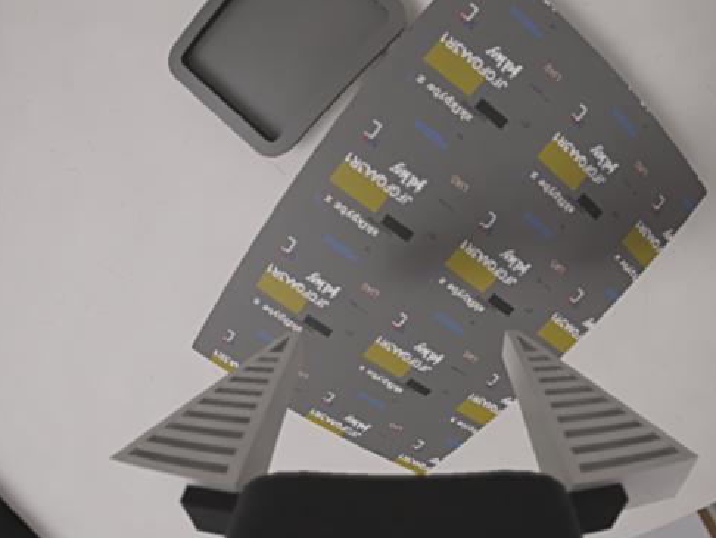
Prompt: Report the depth value at the book at (x=455, y=223). Give it in centimetres. Roughly is fine. Leave out the unit.
Response: 17

Prompt: How far is the tray at (x=285, y=37) from me, looking through this camera, in centimetres? Roughly is fine. Leave out the unit.
Response: 16

Prompt: Work out how far the book at (x=455, y=223) is from the tray at (x=285, y=37). Give it in centimetres. Roughly is fine. Leave out the unit.
Response: 11

Prompt: Can you tell how far pixel (x=544, y=105) is from the camera, in centimetres? Roughly is fine. Leave out the unit.
Response: 14

